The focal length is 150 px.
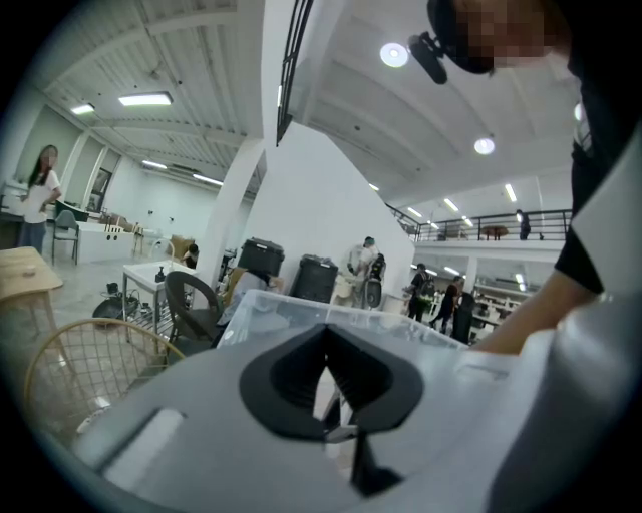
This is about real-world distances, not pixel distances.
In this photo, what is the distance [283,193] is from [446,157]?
20.806ft

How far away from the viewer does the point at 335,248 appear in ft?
9.72

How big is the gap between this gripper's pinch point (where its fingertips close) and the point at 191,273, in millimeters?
1869

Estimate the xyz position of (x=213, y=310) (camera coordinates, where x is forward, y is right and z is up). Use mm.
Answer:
(1033, -904, -512)

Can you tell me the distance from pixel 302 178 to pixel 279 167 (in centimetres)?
48.1

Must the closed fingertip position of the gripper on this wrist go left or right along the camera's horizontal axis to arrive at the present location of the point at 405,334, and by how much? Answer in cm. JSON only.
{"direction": "right", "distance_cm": 32.0}

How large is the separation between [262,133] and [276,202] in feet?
3.94

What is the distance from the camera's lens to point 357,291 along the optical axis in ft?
8.68

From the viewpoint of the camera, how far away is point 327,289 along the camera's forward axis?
83.15 inches

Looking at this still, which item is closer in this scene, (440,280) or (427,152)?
(427,152)

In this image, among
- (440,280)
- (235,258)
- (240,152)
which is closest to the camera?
(240,152)

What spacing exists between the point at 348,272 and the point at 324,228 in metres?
1.02

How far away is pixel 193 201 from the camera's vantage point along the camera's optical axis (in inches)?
154.47

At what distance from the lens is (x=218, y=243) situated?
1536mm

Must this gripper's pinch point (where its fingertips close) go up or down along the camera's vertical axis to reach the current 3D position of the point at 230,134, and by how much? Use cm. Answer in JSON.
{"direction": "up", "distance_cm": 186.8}

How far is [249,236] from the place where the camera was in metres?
2.43

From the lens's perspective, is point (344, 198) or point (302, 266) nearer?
point (302, 266)

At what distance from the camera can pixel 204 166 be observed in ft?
10.29

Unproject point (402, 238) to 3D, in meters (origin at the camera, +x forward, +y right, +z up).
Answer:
(3.600, 2.046, 0.237)

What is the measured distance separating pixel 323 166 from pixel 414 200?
238.92 inches

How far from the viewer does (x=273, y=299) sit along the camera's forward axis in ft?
1.32

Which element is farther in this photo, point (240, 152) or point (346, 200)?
point (346, 200)

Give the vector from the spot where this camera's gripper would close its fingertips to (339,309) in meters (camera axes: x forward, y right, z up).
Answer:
(0.369, 0.047, -0.150)

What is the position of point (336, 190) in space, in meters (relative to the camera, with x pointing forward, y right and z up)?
(2.933, 0.276, 1.163)

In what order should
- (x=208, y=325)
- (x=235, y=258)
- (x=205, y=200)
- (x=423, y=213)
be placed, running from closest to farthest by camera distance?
(x=208, y=325) < (x=235, y=258) < (x=205, y=200) < (x=423, y=213)

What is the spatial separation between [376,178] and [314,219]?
20.347 ft

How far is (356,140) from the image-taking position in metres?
5.37
